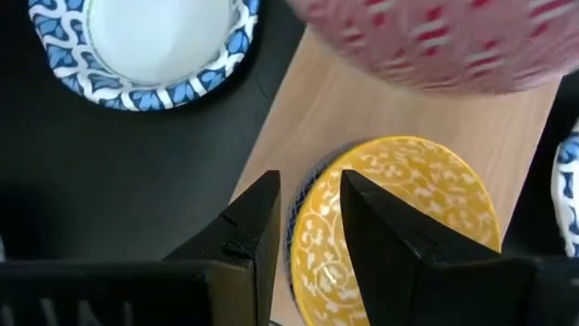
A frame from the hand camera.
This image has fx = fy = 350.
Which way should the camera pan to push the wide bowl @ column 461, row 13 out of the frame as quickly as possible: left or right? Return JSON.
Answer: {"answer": "left"}
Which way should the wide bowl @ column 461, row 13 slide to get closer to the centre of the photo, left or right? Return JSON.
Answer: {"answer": "left"}
